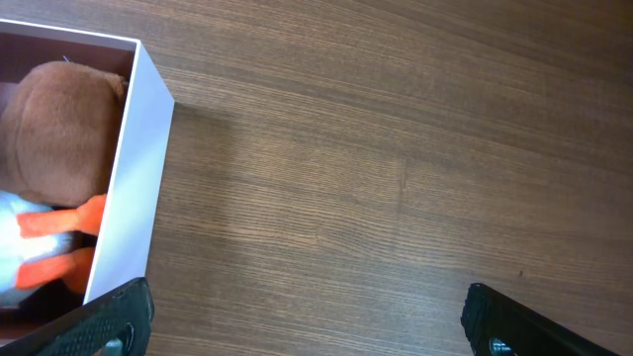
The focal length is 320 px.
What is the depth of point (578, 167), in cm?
36.1
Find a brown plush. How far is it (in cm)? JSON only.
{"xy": [60, 120], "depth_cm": 20.0}
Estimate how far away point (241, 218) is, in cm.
28.8
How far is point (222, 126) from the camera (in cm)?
30.5
